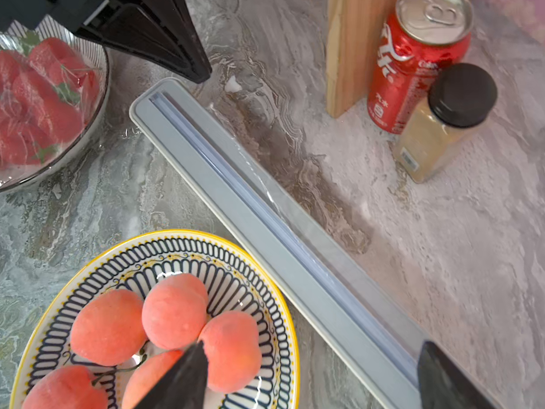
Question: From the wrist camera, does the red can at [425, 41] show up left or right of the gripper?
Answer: right

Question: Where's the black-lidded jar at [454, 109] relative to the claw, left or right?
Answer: right

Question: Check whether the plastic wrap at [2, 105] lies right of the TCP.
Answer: nope

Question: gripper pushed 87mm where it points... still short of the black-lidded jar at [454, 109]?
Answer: yep

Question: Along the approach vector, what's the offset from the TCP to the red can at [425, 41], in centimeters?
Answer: about 16.5cm

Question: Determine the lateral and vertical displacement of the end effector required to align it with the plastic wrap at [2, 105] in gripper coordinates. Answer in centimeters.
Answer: left 29.4cm / up 2.9cm

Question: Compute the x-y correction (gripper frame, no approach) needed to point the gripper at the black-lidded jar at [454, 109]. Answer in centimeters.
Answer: right 9.5cm / up 4.4cm

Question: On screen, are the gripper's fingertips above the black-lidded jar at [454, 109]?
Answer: nope

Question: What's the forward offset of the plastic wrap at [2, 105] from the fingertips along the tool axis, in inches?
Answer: about 8.7in

